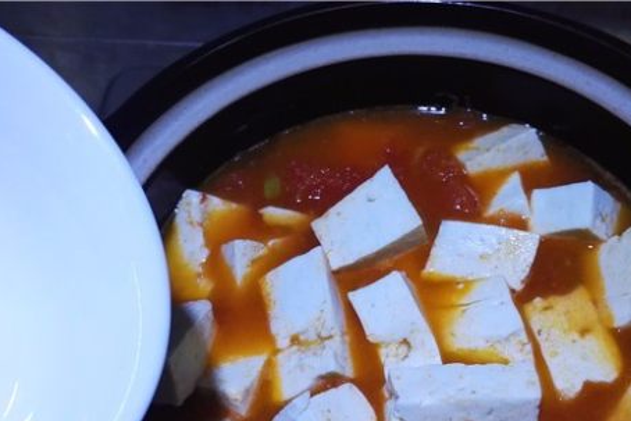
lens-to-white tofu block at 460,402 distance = 43 centimeters
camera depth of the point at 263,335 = 46 centimeters
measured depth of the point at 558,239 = 48 centimeters
